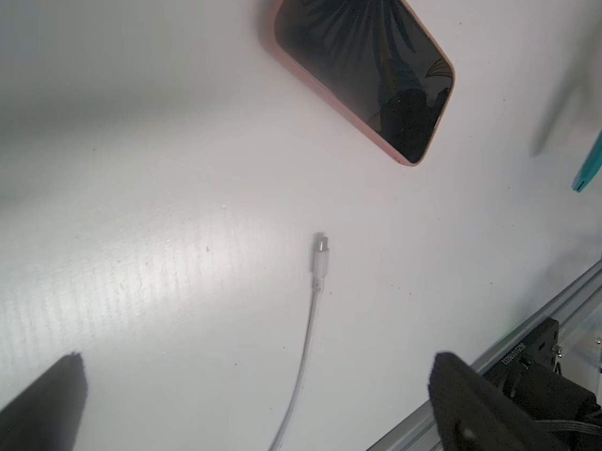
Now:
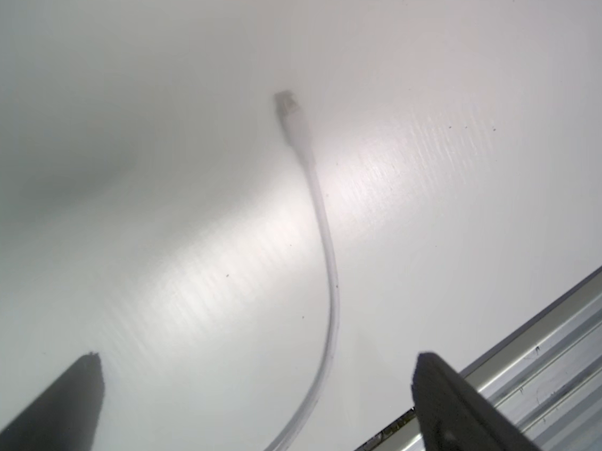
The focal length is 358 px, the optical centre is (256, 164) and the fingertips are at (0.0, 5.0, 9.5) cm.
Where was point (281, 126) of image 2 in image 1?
[312, 256]
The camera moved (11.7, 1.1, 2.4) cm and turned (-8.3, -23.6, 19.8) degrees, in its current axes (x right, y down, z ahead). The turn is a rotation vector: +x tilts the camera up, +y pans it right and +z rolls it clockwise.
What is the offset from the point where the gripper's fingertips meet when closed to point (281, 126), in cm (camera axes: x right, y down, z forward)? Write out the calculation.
Match in image 1: (312, 256)
Lens distortion: small
Without the rotation = (312, 256) rotated by (8.3, 23.6, -19.8) degrees = (503, 158)
Disparity in x = 503 - 281 = 222 px
Pixels from centre = 503 - 256 = 247 px
Depth = (focal length × move right - pixels from centre × move ahead) / disparity = (358 × 11.7 - 247 × 2.4) / 222 = (4188.6 - 592.8) / 222 = 3595.8 / 222 = 16.2 cm
Right of the camera = (x - centre x) × depth / focal length = (281 - 256) × 16.2 / 358 = 1.1 cm
Down from the camera = (y - centre y) × depth / focal length = (126 - 164) × 16.2 / 358 = -1.7 cm
From the fingertips = (right, down, depth) - fingertips = (1.1, -1.7, 16.2) - (0.0, 5.0, 9.5) = (1.1, -6.7, 6.7) cm
If I closed now, would that point be between the fingertips? no
